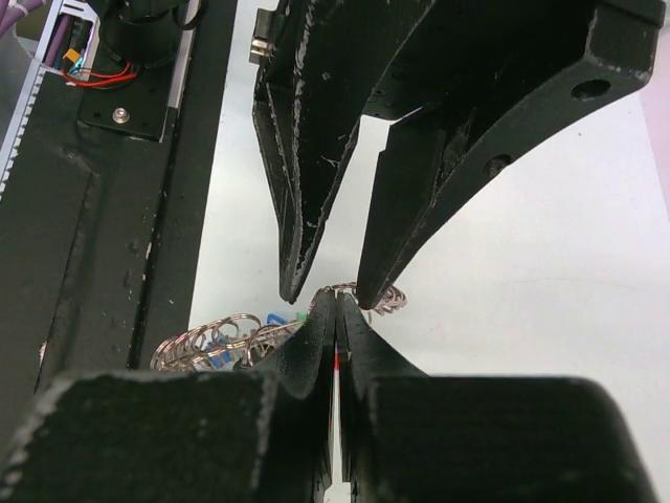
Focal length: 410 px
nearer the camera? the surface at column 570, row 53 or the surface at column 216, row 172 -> surface at column 570, row 53
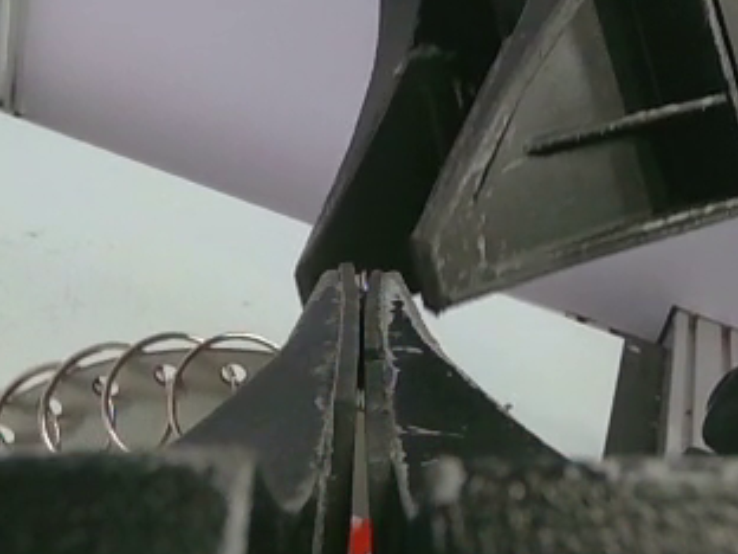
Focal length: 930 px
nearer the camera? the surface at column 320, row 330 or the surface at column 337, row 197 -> surface at column 320, row 330
